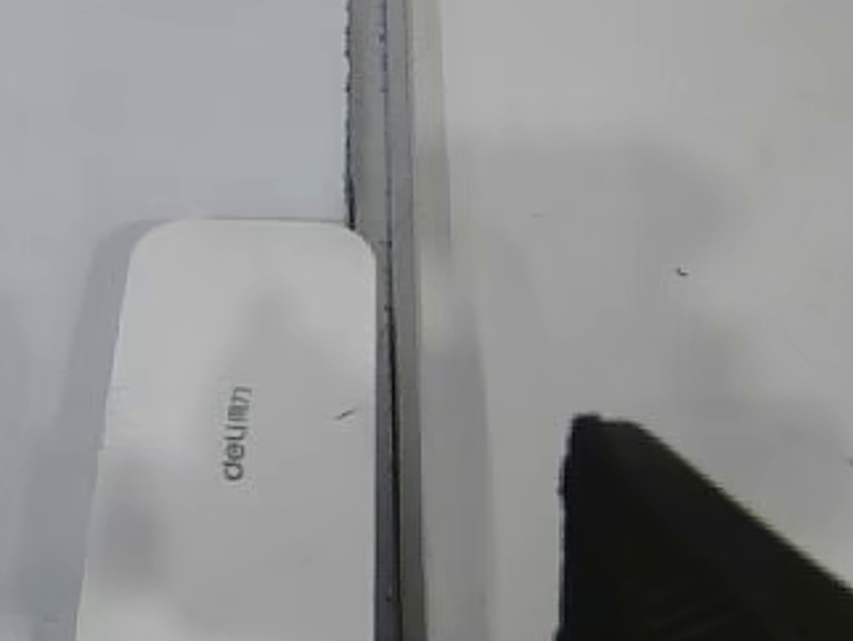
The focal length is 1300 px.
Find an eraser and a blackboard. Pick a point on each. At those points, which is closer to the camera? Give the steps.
Eraser: pixel (229, 501), depth ≈ 27.9 cm
Blackboard: pixel (369, 46), depth ≈ 40.0 cm
Depths: 27.9 < 40.0
Answer: eraser
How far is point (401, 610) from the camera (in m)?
0.295
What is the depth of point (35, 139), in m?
0.382
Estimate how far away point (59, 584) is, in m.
0.304
